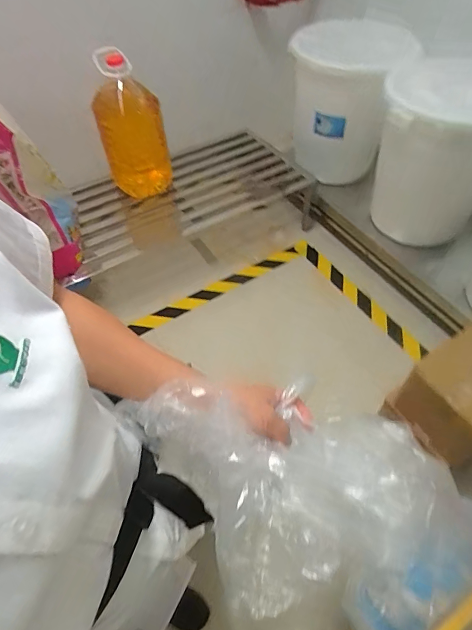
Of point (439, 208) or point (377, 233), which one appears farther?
point (377, 233)

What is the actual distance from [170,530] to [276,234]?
1.701 meters

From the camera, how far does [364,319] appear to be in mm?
1732

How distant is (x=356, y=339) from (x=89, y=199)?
1.400 meters

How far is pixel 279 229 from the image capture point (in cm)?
196.3

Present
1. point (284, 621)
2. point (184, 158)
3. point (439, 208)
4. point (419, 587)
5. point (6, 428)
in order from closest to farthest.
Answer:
1. point (6, 428)
2. point (419, 587)
3. point (284, 621)
4. point (439, 208)
5. point (184, 158)

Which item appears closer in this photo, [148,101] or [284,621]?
[284,621]

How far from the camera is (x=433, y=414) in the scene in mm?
964

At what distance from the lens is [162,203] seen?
1.788m

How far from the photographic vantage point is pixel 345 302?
5.814 ft

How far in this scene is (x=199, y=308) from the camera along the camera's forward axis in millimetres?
1778

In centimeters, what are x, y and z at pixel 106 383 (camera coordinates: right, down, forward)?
(-13.4, 7.2, 40.0)

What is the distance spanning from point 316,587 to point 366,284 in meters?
1.225

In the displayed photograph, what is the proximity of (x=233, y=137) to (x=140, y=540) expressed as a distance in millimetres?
2224

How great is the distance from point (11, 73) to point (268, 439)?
186.7 centimetres

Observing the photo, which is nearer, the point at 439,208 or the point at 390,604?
the point at 390,604

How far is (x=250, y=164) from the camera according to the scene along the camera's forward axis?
199.4cm

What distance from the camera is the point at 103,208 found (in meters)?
1.825

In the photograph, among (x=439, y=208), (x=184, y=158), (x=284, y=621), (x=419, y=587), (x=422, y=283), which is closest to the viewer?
(x=419, y=587)

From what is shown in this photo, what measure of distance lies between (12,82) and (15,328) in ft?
6.048

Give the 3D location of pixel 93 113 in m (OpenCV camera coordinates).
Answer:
(-0.576, -0.813, 1.549)

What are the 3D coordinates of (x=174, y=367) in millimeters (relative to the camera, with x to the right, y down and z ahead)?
(-63, 53, 392)

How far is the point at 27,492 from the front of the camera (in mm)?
209
